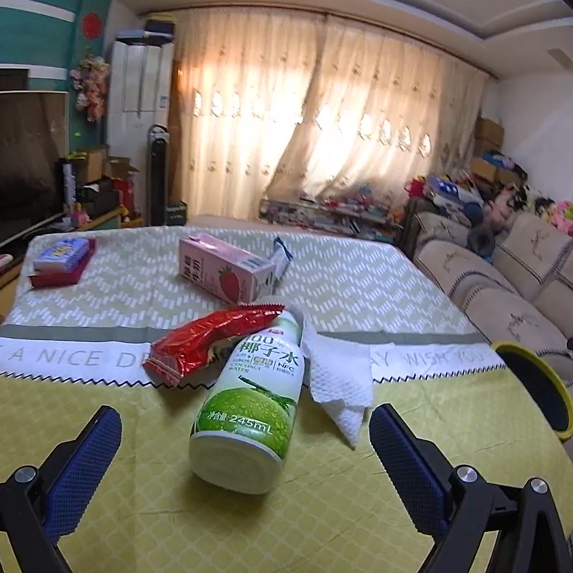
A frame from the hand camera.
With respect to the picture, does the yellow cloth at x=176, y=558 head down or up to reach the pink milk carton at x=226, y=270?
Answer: up
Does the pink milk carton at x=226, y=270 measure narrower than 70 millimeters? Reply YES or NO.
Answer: YES
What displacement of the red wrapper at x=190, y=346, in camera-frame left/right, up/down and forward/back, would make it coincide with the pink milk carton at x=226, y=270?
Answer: right: 19 millimeters, up: 73 millimeters, forward: 114 millimeters
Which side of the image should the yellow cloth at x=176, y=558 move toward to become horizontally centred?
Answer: right
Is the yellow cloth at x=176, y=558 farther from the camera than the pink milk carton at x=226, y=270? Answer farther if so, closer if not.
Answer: closer
